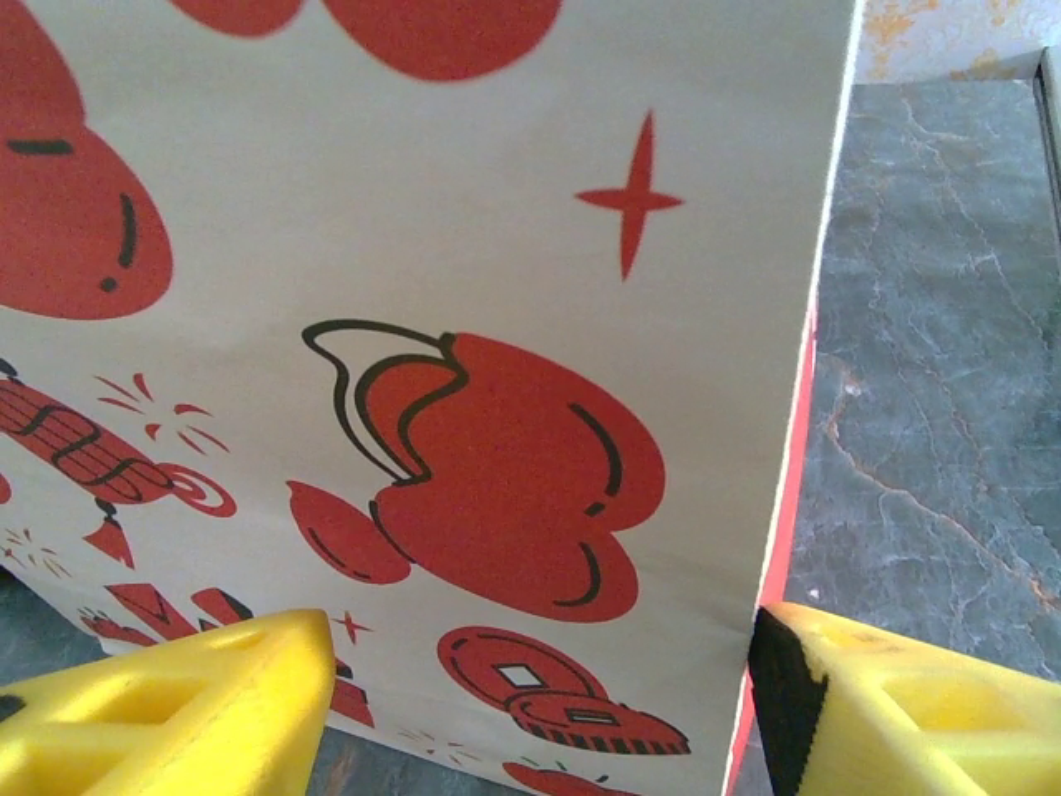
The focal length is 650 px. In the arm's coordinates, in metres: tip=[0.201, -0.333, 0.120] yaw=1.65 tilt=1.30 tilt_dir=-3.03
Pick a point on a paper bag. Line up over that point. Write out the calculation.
Paper bag: pixel (403, 305)
Going straight down, the gripper lands at: (534, 654)
Error right in the picture ≈ -0.004 m
Error up in the picture ≈ 0.006 m
Picture right, in the arm's axes = (cos(yaw), sin(yaw)) = (cos(1.65), sin(1.65)) = (-0.079, 0.997)
Picture up, in the arm's axes = (-sin(yaw), cos(yaw)) = (-0.997, -0.079)
Move = error right · picture right + error up · picture up = -0.004 · (-0.079, 0.997) + 0.006 · (-0.997, -0.079) = (-0.006, -0.004) m
Target = tip + move = (0.201, -0.333) + (-0.006, -0.004) = (0.195, -0.337) m
Length of the move = √((-0.006)² + (-0.004)²) = 0.007 m
Lined up already (within 0.02 m)? 0.007 < 0.02, so yes
